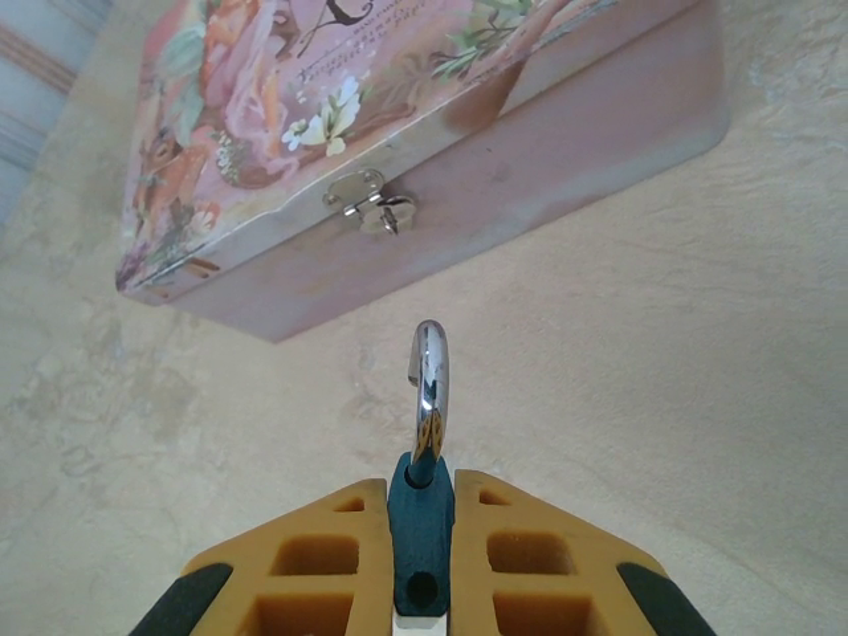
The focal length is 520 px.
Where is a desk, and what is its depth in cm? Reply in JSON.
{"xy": [689, 345], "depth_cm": 17.7}
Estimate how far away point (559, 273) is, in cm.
20.9
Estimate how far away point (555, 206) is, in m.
0.209
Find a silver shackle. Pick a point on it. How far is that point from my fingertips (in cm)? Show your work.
Where the fingertips would meet: at (431, 513), depth ~ 9.4 cm
Silver shackle: at (428, 378), depth ~ 8.2 cm
Ahead = object depth - fingertip depth = 8.2 - 9.4 = -1.2 cm
Right of the fingertips ~ -0.1 cm
Down from the fingertips ~ -2.6 cm
Straight-line distance = sqrt(ahead**2 + right**2 + down**2) = sqrt((-1.2)**2 + (-0.1)**2 + (-2.6)**2) = 2.9 cm
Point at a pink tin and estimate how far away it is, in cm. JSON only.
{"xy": [530, 119], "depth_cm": 16.2}
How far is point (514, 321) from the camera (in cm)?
21.3
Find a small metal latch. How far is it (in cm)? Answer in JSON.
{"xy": [375, 210], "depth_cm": 18.4}
